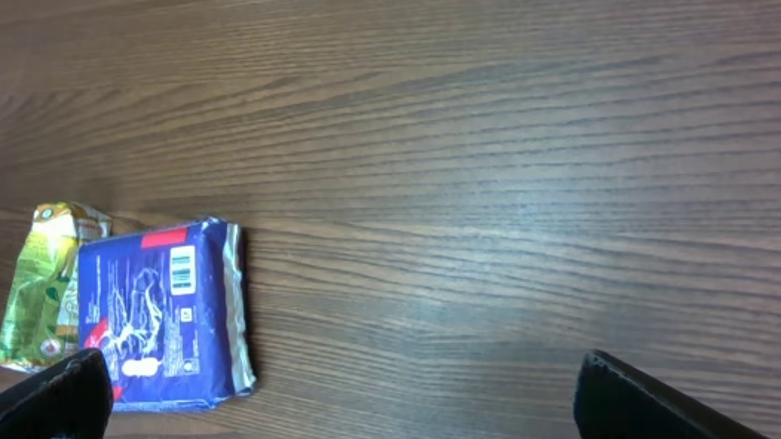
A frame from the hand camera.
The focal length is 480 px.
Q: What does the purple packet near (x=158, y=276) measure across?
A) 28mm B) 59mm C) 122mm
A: C) 122mm
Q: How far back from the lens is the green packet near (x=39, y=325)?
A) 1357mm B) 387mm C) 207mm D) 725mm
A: B) 387mm
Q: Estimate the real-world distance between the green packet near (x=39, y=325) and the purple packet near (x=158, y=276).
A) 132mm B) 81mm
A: A) 132mm
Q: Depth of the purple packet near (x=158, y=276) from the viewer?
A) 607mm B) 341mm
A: B) 341mm
